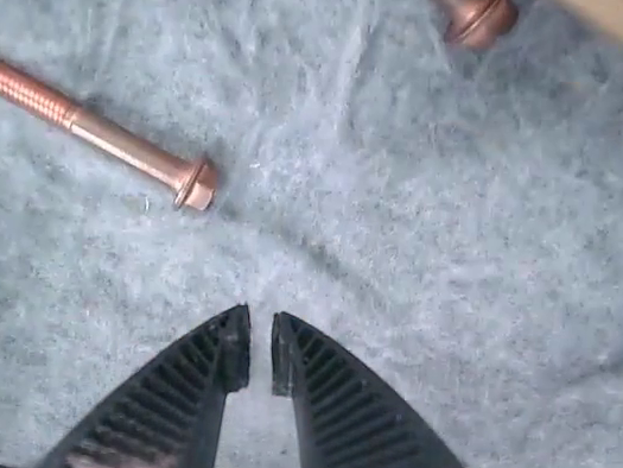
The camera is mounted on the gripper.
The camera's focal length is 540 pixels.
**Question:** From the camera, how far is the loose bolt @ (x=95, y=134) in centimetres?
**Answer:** 16.8

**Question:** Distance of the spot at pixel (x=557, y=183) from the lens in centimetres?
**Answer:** 18.4

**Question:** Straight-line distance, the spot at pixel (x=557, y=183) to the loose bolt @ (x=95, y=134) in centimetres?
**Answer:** 15.2

